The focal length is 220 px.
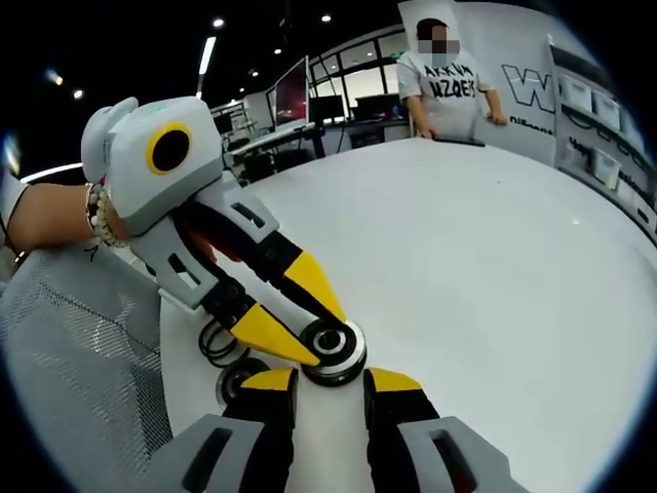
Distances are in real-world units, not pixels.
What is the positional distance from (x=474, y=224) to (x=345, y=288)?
18.2cm

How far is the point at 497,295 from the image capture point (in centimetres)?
14.3

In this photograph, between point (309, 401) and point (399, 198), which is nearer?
point (309, 401)

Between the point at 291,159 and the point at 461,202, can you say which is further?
the point at 291,159

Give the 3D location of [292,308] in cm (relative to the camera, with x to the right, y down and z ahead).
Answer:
(-3.2, 3.9, 17.4)

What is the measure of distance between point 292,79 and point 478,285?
79.0 cm

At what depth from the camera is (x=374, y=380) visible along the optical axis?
89 millimetres

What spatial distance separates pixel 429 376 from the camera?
0.366ft

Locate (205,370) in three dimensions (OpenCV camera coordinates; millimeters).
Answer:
(-99, 86, 135)

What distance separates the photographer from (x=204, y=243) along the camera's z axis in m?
0.15

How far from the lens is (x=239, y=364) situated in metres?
0.12

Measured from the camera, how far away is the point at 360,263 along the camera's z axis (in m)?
0.20

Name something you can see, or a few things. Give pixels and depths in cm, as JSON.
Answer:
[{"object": "metal wheel", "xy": [336, 347], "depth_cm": 12.0}]

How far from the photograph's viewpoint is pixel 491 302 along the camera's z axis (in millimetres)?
140

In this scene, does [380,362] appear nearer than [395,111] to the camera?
Yes

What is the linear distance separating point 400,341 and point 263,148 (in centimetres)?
62.6

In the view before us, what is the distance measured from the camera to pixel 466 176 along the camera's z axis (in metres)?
0.35

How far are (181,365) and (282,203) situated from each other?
0.29 m
